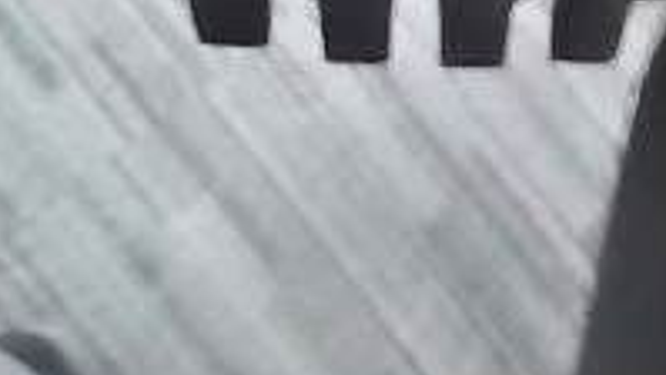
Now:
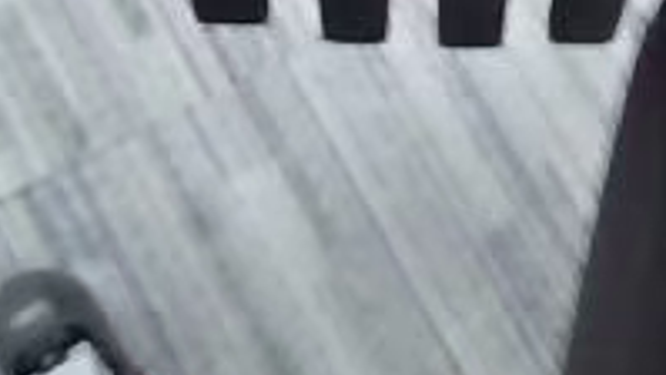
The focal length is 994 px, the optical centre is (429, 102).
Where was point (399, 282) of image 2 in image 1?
[347, 291]
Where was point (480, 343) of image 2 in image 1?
[431, 334]
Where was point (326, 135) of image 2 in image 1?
[254, 161]
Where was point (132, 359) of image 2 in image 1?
out of view
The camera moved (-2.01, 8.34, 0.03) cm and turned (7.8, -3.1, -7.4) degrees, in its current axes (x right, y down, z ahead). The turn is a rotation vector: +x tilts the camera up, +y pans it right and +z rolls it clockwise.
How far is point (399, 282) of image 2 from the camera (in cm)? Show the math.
In image 1: (347, 291)
Lens distortion: small
Corrected for the turn = (347, 291) rotated by (-7.8, 3.1, 7.4) degrees = (366, 425)
Disparity in y = 425 - 282 = 143 px
Pixels from centre = 425 - 102 = 323 px
Depth = (focal length * move down - pixels from centre * move ahead) / disparity = (994 * 8.34 - 323 * 0.03) / 143 = (8289.96 - 9.69) / 143 = 8280.27 / 143 = 57.9 cm
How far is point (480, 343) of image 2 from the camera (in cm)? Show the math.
In image 1: (431, 334)
Lens distortion: small
Corrected for the turn = (431, 334) rotated by (-7.8, 3.1, 7.4) degrees = (446, 484)
Disparity in y = 484 - 343 = 141 px
Pixels from centre = 484 - 102 = 382 px
Depth = (focal length * move down - pixels from centre * move ahead) / disparity = (994 * 8.34 - 382 * 0.03) / 141 = (8289.96 - 11.46) / 141 = 8278.5 / 141 = 58.7 cm
